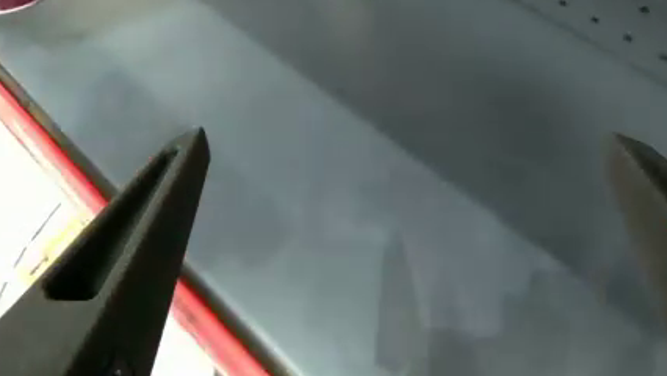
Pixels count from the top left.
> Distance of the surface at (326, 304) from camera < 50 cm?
yes
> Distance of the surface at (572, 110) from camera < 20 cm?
no
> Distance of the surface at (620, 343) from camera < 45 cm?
yes
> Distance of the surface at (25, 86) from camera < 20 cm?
no
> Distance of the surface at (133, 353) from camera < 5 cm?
no
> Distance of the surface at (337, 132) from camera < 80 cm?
yes
